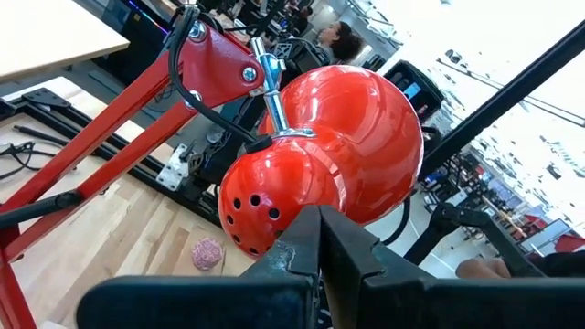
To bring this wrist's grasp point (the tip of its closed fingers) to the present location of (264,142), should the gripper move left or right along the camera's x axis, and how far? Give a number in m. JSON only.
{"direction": "left", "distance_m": 0.024}

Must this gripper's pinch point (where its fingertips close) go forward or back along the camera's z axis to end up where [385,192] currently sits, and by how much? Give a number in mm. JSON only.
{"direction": "forward", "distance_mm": 51}

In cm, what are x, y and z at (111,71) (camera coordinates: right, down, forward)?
(-141.5, -73.6, 226.3)

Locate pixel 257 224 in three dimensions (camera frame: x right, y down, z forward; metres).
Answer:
(-0.016, 0.025, 0.130)

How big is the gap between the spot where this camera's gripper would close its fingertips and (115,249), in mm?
543

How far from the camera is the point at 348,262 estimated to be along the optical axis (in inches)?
2.66

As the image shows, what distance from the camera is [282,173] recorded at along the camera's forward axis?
0.429 ft

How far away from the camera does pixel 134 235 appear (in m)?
0.568

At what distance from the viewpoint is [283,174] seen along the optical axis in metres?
0.130

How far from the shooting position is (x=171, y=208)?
2.222ft

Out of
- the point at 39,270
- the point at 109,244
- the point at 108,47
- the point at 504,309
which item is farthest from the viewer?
the point at 108,47

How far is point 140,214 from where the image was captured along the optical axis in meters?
0.612

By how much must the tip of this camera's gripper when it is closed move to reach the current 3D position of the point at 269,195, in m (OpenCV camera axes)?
(-0.021, -0.007, 0.019)

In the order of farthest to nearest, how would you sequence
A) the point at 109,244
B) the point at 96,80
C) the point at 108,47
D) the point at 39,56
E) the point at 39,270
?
the point at 96,80
the point at 108,47
the point at 39,56
the point at 109,244
the point at 39,270

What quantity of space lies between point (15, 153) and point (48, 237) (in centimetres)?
17.4

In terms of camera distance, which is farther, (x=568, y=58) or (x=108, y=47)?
(x=108, y=47)

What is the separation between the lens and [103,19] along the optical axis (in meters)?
2.175

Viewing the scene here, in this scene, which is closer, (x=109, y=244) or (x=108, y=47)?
(x=109, y=244)

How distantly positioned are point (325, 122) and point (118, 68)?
2.591 m

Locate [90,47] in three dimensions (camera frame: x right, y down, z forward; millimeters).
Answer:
(-627, -370, 902)

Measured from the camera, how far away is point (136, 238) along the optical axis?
566 millimetres

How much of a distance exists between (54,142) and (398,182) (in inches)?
27.09

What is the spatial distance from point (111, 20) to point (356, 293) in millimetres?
2744

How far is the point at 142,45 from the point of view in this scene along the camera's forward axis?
2154 millimetres

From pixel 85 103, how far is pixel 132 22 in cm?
179.3

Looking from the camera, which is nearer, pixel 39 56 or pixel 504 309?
pixel 504 309
